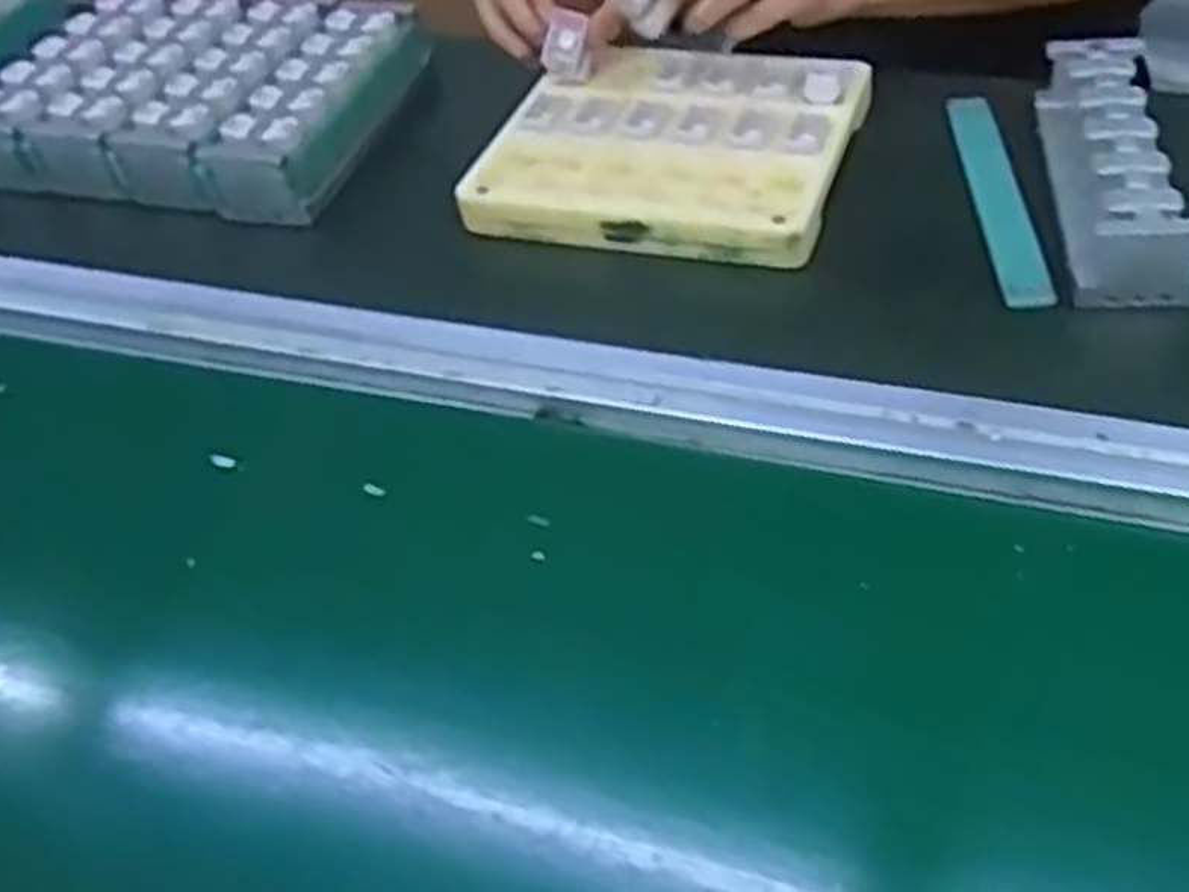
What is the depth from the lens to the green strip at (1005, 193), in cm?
65.3
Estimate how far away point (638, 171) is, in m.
0.67
